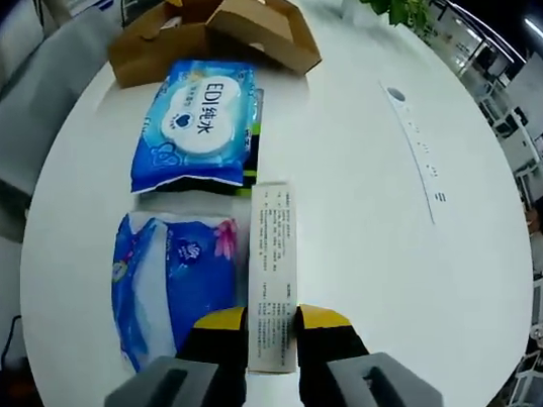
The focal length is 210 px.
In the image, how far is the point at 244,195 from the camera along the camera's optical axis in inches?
7.77

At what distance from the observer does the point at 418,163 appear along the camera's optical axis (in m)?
0.252

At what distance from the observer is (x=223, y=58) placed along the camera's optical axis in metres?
0.287

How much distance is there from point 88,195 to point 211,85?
188mm

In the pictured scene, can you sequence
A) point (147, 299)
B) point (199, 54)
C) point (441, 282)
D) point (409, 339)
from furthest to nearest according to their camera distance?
1. point (199, 54)
2. point (441, 282)
3. point (409, 339)
4. point (147, 299)

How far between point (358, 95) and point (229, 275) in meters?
0.317

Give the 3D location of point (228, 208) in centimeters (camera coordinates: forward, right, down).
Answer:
(19.2, -4.0, 0.4)

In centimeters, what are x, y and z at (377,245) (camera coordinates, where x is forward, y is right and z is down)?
(19.6, 10.9, 4.2)

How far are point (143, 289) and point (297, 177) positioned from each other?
0.559 ft

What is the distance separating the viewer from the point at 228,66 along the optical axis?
220 millimetres

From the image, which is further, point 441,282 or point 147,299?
point 441,282

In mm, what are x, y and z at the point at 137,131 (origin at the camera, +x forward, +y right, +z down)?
(214, -165, -91)

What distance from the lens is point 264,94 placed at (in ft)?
0.847

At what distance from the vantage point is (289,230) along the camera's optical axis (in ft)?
0.425

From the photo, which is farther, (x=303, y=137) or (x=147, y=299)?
(x=303, y=137)

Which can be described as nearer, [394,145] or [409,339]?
[409,339]

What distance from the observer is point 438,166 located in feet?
0.852

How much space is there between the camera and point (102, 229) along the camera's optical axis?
16.6 centimetres

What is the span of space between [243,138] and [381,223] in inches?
6.47

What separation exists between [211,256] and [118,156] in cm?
18.3

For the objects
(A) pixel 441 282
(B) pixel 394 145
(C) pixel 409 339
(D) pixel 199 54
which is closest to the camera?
(C) pixel 409 339

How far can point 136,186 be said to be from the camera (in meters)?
0.151

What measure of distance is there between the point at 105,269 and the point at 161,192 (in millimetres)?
97
